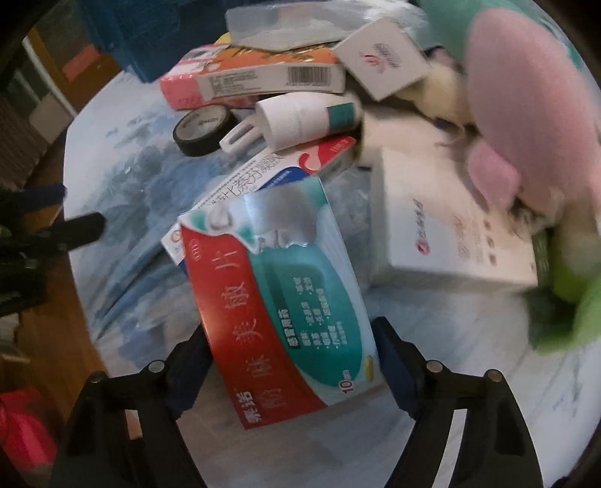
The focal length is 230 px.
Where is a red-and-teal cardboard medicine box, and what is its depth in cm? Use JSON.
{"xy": [286, 300], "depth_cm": 9.9}
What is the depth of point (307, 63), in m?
0.097
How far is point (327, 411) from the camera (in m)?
0.110
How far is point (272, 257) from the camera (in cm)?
10.3
